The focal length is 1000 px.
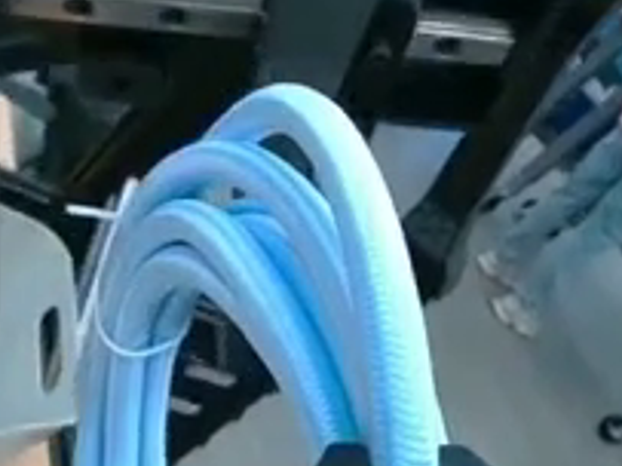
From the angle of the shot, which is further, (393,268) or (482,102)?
(482,102)

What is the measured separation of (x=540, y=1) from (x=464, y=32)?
0.058 ft

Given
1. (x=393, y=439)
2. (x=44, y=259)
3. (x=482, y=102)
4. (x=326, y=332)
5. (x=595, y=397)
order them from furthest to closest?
(x=595, y=397)
(x=44, y=259)
(x=482, y=102)
(x=326, y=332)
(x=393, y=439)

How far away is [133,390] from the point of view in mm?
165

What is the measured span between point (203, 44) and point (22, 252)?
0.369m

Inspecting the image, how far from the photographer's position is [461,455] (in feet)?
0.330

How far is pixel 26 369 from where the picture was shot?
55.0cm

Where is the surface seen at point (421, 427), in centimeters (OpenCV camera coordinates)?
(1.1, 2.0, 10.0)

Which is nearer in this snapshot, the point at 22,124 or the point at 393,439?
the point at 393,439

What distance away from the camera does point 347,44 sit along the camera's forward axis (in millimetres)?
202

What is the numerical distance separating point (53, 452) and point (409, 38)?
43.5 cm

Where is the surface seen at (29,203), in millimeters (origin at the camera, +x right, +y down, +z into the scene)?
(-179, -18, 632)

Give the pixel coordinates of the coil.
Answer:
(237, 298)

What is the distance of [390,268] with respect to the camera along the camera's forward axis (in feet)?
0.370

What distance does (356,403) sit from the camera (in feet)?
0.368

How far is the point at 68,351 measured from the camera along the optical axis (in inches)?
21.73

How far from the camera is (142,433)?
16.6cm

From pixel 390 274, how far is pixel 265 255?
1.18 inches
